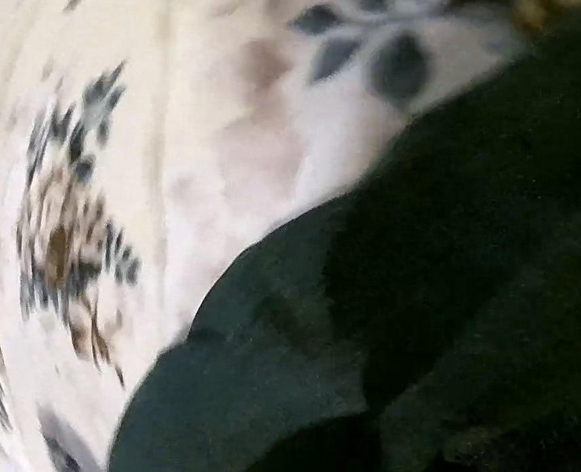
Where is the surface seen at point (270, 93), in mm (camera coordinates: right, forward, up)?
(-9, 146, 52)

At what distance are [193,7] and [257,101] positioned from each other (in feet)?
0.238

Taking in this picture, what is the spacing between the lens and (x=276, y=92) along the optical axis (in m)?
0.145

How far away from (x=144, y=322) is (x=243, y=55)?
0.126 metres

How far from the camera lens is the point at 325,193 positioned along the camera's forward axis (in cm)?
13.3

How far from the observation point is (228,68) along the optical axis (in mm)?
158

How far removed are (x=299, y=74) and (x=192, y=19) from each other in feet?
0.244

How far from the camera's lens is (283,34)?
143mm

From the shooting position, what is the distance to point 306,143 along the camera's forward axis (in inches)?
5.41

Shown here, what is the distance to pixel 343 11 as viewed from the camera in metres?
0.129

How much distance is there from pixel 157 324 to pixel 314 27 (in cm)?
14.0

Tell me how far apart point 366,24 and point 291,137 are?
0.046 metres

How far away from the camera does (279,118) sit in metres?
0.144

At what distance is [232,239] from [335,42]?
7.9cm

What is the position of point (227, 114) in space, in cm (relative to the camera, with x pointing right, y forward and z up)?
(-2.6, 15.8, 4.8)

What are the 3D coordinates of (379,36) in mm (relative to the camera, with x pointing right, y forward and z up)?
(24, 122, 66)

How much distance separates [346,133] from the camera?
129 millimetres

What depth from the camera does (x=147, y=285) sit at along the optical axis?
18.7 centimetres
